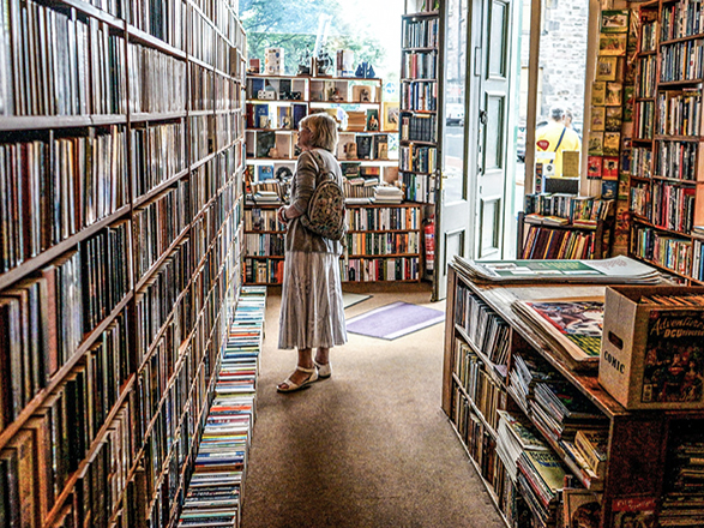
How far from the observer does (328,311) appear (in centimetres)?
402

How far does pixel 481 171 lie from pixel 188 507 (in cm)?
462

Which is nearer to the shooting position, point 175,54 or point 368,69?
point 175,54

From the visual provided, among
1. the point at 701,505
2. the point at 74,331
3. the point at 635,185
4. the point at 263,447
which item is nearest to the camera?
the point at 74,331

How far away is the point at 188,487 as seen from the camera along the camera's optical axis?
2.74 meters

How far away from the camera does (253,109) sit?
23.8ft

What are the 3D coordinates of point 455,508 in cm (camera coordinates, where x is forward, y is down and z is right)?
(290, 98, 41)

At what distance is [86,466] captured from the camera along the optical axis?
1447 millimetres

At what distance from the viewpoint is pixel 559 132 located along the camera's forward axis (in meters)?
7.35

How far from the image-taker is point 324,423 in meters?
3.76

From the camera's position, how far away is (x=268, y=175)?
7.57m

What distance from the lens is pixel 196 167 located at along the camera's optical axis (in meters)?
3.04

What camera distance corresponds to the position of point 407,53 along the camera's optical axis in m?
6.86

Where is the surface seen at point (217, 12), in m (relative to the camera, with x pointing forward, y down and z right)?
(4.00, -1.37, -0.73)

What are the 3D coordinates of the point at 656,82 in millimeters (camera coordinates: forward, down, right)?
(5090, -1290, 2163)

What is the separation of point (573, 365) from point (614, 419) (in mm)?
250

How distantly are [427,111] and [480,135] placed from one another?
0.63m

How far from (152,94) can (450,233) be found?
169 inches

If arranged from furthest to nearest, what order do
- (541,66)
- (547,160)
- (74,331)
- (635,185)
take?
(541,66)
(547,160)
(635,185)
(74,331)

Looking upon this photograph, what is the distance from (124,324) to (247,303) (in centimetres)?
346

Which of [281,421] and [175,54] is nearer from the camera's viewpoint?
[175,54]

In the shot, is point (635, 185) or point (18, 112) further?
point (635, 185)

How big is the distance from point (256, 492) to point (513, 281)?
1.39 m
